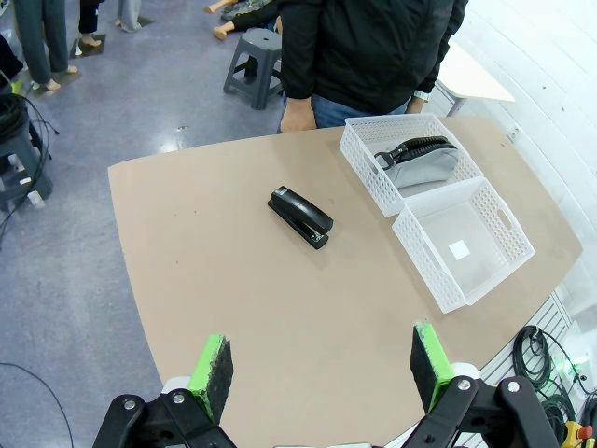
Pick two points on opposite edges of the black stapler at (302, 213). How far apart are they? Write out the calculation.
True size ≈ 5.4 cm
Edges: (291, 226), (312, 203)
Apparent size = √((312 - 291)² + (226 - 203)²) = 31 px
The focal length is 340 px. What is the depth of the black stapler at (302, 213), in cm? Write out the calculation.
Depth = focal length · true size / apparent size = 340 · 5.4 / 31 = 59.2 cm
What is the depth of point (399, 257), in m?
0.602
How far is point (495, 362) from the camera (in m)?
0.682
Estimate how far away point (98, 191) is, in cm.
148.9
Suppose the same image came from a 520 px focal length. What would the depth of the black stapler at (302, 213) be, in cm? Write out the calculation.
Depth = focal length · true size / apparent size = 520 · 5.4 / 31 = 90.6 cm
